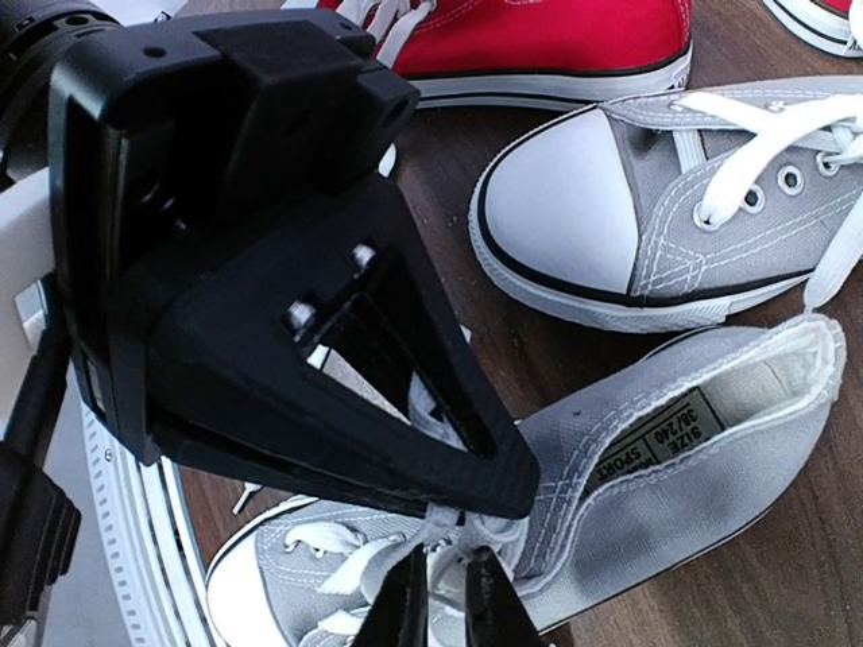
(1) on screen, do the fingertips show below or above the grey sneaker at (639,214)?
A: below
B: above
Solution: A
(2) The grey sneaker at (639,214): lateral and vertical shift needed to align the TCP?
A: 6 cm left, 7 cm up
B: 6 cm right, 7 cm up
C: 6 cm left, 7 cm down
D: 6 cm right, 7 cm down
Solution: B
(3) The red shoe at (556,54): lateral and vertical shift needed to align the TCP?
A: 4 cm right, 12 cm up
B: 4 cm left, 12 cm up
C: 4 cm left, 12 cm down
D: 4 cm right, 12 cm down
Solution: A
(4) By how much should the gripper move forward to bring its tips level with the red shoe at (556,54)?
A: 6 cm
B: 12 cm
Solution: B
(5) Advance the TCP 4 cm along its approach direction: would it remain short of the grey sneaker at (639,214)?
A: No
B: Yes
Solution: B
